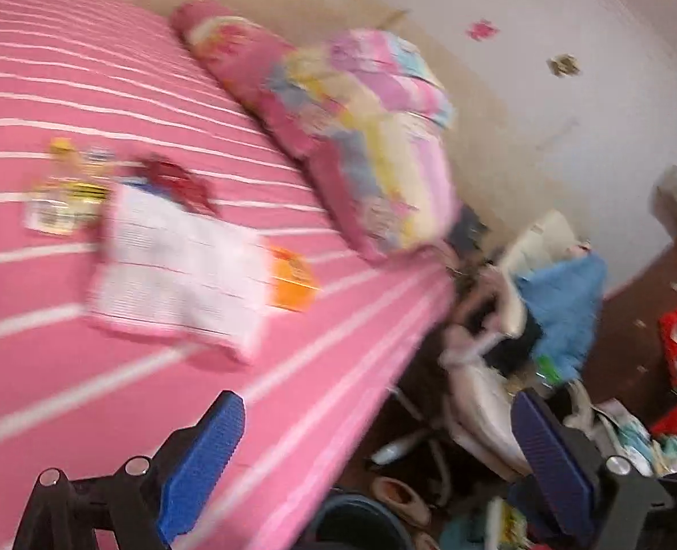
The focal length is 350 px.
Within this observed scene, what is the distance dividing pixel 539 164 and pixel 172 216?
6.284ft

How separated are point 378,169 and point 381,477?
95.5 centimetres

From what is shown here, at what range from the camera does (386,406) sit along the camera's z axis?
134.4 centimetres

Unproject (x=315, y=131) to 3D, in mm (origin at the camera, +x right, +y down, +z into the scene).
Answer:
(-58, -333, 774)

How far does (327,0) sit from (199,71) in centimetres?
156.2

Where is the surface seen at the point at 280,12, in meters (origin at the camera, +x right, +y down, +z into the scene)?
(-0.401, -1.597, 1.688)

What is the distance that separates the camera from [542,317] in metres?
1.197

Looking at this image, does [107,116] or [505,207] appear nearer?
[107,116]

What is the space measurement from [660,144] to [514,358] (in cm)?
164.1

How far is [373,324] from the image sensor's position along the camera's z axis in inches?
24.30

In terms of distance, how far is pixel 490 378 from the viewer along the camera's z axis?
0.994m

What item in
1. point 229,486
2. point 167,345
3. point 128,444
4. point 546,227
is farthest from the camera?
point 546,227

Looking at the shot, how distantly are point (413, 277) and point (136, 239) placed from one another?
84.3 cm

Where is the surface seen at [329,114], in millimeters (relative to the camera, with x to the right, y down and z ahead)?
(-27, -366, 744)

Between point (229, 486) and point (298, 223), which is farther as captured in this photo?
point (298, 223)

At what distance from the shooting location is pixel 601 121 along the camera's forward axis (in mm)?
1442

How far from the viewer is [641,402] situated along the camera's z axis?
2.820 ft

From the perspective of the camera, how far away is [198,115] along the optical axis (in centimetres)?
64.6

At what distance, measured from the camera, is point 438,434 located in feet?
3.925

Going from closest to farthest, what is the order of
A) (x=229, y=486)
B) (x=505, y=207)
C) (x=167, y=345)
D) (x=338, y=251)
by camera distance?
(x=229, y=486) < (x=167, y=345) < (x=338, y=251) < (x=505, y=207)

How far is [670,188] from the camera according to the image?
1.241m

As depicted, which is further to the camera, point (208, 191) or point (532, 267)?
point (532, 267)

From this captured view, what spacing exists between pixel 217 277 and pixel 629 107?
2271 mm
